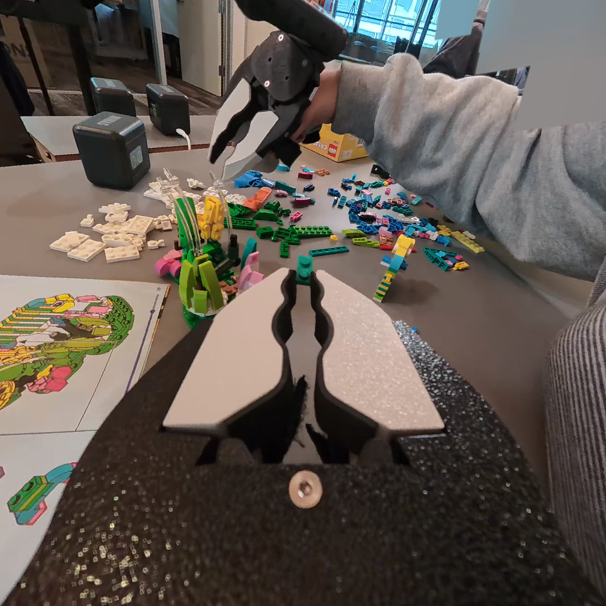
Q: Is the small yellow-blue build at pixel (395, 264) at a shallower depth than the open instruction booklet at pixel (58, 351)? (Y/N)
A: N
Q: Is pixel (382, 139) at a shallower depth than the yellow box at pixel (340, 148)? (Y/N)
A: Y
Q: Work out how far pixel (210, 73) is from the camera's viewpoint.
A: 387.8 cm
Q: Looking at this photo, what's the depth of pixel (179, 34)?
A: 386.6 cm
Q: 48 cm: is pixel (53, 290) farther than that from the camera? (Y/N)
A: N
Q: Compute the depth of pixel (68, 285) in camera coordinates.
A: 20.6 cm
